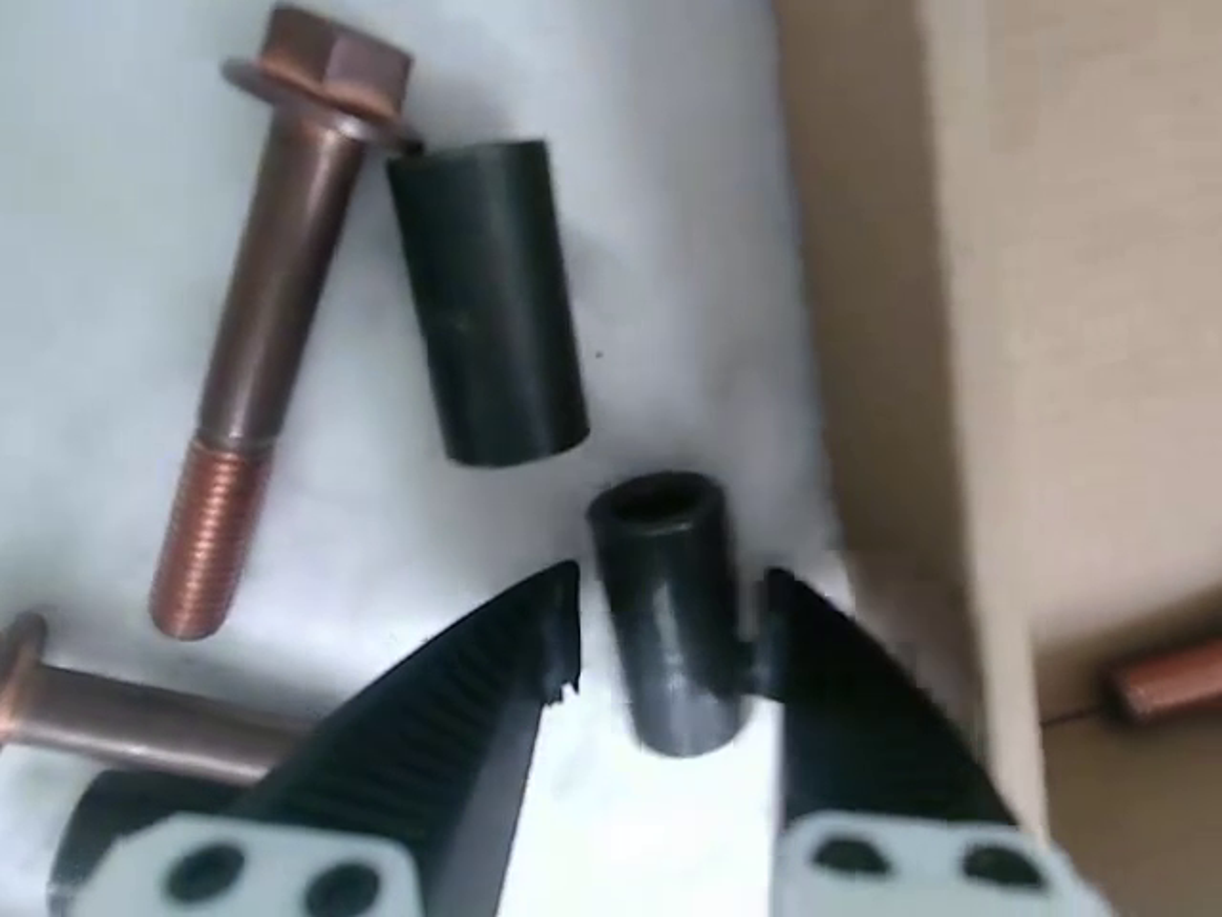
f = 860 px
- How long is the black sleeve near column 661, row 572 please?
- At its longest, the black sleeve near column 661, row 572 measures roughly 1.6 in.
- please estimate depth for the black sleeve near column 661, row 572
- Relative to the camera, the black sleeve near column 661, row 572 sits at a depth of 4.4 in.
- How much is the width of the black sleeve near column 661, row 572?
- The physical width of the black sleeve near column 661, row 572 comes out to 0.7 in.
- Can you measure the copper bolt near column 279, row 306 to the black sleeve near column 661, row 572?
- Taking depth into account, the copper bolt near column 279, row 306 and the black sleeve near column 661, row 572 are 2.2 in apart.
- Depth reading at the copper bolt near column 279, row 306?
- Seen from the camera, the copper bolt near column 279, row 306 lies at a depth of 3.7 in.
